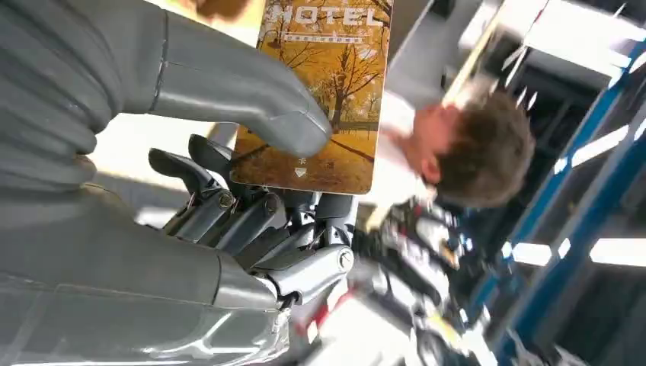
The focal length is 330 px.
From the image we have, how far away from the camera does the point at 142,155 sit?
45.8cm

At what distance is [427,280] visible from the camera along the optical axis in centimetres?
183.0

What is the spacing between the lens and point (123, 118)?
1.321ft

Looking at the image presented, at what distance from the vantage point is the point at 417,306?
166.4 cm

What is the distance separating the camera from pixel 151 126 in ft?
1.46

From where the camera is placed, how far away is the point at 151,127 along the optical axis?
0.45 meters

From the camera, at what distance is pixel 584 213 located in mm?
3038

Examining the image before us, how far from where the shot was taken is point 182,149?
515mm

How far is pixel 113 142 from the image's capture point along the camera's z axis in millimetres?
408
